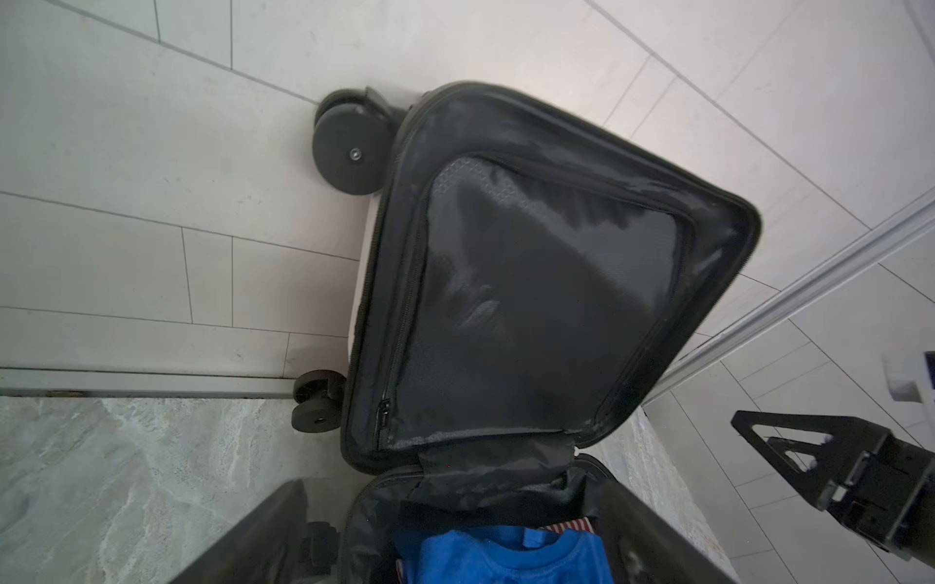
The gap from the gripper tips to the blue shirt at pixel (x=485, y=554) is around 12 inches.
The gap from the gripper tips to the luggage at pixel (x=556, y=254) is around 9 inches.
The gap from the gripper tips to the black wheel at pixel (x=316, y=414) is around 11 inches.
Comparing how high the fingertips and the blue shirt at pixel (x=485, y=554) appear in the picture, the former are higher.
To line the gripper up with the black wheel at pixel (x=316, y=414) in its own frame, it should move 5 inches left and 6 inches down.
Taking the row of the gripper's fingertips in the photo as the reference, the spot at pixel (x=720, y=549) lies below it.
